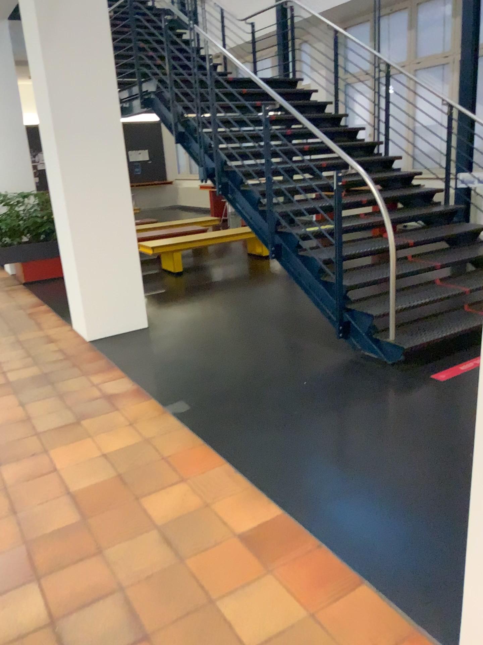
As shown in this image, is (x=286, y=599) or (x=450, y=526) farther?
(x=450, y=526)

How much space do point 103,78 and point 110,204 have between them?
1.02m

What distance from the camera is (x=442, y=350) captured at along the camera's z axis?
13.3 feet

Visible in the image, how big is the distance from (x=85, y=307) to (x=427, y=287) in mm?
2958

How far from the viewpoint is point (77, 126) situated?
4.45m

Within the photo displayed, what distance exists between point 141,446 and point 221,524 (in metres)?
0.84

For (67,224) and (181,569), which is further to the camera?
(67,224)

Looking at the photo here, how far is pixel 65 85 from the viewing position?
14.4ft

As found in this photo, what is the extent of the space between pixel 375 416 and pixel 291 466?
719 millimetres

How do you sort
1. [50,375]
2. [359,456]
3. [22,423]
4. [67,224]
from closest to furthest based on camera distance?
[359,456], [22,423], [50,375], [67,224]

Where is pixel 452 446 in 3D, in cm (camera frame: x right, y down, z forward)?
(110, 67, 276)

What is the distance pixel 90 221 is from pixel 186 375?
1.72 m

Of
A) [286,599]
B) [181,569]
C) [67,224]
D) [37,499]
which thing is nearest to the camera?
[286,599]

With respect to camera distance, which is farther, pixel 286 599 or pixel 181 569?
pixel 181 569

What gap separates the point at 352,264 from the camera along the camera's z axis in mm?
4406

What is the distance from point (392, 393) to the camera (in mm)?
3441

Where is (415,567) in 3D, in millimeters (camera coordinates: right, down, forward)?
(651, 935, 1985)

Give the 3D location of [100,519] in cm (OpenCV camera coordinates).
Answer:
(-62, 91, 237)

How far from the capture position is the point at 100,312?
4863 mm

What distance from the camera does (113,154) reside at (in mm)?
4621

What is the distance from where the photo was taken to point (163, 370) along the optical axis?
4.04 meters

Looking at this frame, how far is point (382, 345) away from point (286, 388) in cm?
89

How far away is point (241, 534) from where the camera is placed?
223 cm
